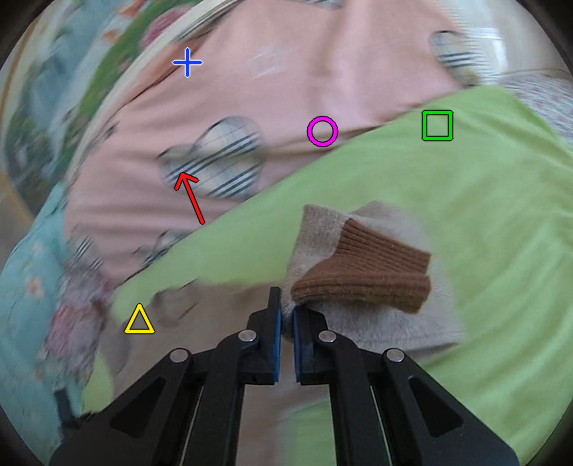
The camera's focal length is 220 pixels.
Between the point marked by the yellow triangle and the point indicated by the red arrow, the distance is 37.2 cm.
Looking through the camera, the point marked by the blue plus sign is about 30.7 cm away.
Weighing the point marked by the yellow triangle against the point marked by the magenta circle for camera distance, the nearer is the point marked by the magenta circle.
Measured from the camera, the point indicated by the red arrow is 39.3 cm away.
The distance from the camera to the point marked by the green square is 30.3 cm.
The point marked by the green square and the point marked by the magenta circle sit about 22.7 cm from each other.
